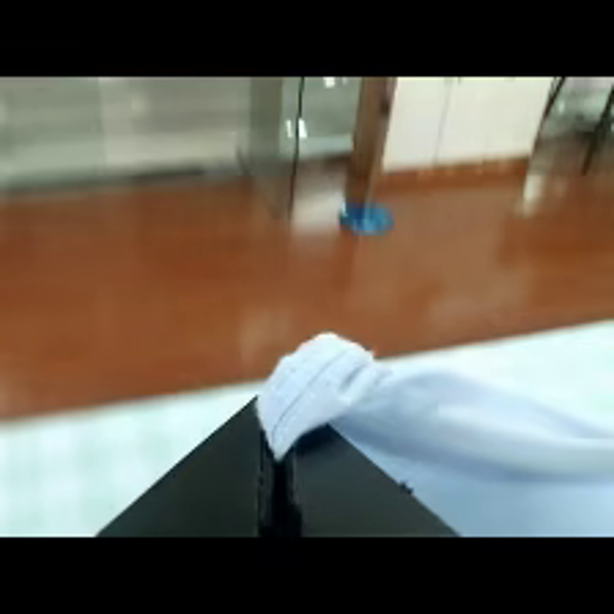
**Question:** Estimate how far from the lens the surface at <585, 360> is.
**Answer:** 1050 mm

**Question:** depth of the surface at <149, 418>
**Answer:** 859 mm

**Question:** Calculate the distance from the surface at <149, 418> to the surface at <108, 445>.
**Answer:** 65 mm

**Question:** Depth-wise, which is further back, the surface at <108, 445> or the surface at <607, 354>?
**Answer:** the surface at <607, 354>

